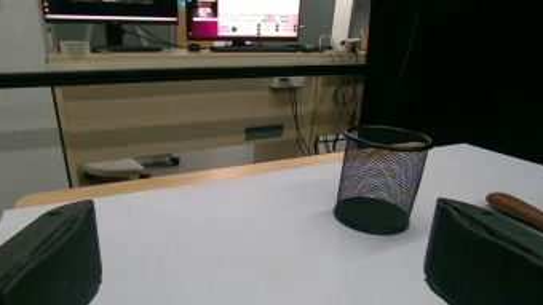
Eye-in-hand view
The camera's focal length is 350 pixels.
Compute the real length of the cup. 4.9 inches.
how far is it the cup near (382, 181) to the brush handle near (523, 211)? 7.4 inches.
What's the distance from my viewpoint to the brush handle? 15.4 inches.
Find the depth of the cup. 13.7 inches.
